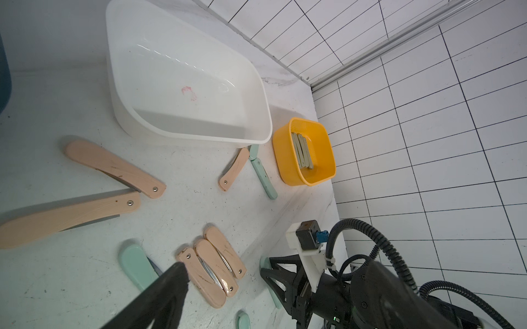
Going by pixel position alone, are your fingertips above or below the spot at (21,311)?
above

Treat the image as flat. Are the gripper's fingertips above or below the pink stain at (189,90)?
below

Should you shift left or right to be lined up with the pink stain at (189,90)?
left

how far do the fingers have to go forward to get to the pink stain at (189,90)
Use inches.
10.7

